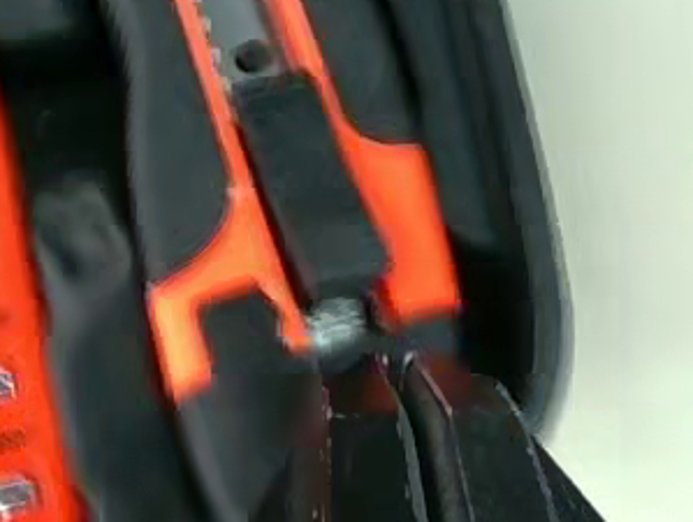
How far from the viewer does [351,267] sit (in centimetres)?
10.5

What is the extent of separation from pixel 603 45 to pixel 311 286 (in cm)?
7.8

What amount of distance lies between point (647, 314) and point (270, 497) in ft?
0.290

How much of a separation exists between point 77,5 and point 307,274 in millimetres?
54

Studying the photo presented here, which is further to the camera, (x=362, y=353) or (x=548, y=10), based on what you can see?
(x=548, y=10)

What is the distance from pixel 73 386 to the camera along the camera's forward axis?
0.111 meters

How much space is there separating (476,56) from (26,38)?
0.061 metres

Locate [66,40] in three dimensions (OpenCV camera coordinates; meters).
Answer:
(-0.039, -0.030, 0.129)

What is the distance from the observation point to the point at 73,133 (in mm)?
128

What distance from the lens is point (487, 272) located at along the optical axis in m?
0.118

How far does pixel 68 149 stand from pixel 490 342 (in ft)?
0.207

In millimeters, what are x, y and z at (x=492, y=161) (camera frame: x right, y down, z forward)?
(19, -13, 119)

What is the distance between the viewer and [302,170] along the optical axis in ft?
0.362

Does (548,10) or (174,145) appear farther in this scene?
(548,10)

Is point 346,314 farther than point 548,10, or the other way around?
point 548,10

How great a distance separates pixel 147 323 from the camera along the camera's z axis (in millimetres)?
115

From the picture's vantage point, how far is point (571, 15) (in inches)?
6.12

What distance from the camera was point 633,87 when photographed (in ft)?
0.501

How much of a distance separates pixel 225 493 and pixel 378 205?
38mm

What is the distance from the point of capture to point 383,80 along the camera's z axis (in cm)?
11.8

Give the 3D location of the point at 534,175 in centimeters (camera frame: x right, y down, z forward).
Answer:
(2.3, -1.1, 11.7)
